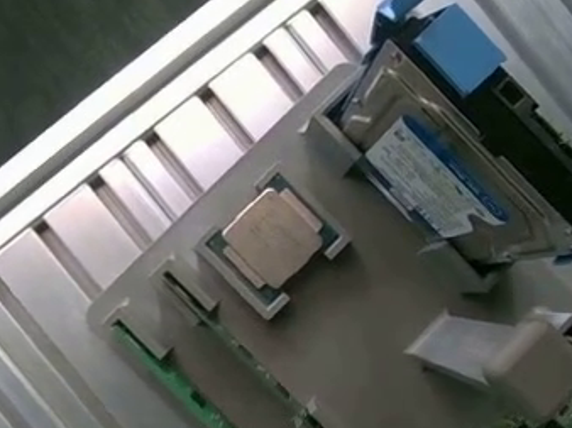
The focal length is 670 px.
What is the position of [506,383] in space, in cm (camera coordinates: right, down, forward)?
(7.9, 6.1, 23.5)

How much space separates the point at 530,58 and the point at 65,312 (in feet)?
0.995

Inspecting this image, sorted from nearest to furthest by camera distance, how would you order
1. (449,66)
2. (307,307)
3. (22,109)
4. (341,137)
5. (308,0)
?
(449,66)
(341,137)
(307,307)
(308,0)
(22,109)

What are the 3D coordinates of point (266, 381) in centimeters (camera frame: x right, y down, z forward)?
(-1.0, 8.9, 34.7)

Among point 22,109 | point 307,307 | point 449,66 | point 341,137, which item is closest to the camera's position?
point 449,66

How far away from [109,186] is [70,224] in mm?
30

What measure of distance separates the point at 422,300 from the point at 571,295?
86mm

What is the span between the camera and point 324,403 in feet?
1.188

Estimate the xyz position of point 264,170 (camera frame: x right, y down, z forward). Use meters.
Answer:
(-0.012, -0.024, 0.376)

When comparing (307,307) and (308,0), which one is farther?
(308,0)

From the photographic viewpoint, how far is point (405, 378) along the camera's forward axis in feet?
1.206

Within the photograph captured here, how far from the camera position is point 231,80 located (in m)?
0.388

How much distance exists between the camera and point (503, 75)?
9.25 inches

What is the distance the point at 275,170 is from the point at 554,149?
0.165 meters

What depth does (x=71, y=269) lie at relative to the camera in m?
0.370

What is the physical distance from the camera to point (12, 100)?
1.229m

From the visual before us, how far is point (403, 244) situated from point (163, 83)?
165 millimetres

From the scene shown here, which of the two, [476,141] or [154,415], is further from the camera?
[154,415]

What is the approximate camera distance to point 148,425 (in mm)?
360

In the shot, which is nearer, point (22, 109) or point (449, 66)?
point (449, 66)

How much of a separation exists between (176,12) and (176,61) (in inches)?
37.13

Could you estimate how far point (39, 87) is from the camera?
4.056 feet

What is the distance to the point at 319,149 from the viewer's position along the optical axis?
37.5 centimetres
